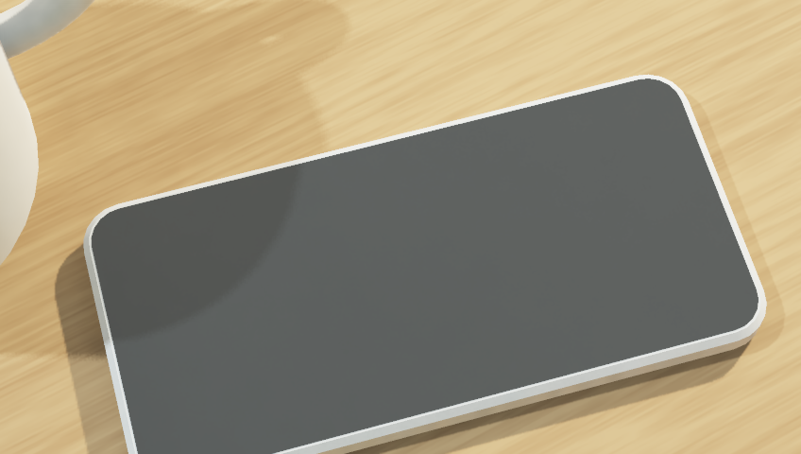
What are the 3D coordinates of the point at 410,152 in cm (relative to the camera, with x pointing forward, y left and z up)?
(39.6, -0.2, 1.7)

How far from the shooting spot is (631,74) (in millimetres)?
414

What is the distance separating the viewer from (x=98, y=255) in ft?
1.26

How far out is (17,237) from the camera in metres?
0.40

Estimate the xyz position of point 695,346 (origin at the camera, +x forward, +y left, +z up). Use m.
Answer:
(0.376, -0.064, -0.026)

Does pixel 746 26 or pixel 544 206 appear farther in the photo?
pixel 746 26

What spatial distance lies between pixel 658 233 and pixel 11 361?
14.6 centimetres

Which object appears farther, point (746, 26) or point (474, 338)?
point (746, 26)

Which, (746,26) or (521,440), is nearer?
(521,440)

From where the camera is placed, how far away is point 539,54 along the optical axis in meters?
0.42

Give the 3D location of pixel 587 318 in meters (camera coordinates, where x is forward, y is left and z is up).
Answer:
(0.379, -0.041, -0.020)

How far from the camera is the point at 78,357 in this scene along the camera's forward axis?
384 mm

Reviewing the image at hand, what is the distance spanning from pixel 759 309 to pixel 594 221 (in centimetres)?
4.1

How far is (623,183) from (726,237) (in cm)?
2.6

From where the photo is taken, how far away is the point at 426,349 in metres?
0.38

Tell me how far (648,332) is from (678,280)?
1.4cm

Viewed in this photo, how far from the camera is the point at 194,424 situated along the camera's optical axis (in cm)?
36.9

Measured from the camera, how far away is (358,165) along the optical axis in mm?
395

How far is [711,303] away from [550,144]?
52 millimetres

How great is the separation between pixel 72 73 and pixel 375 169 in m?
0.08

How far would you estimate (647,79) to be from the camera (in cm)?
40.4
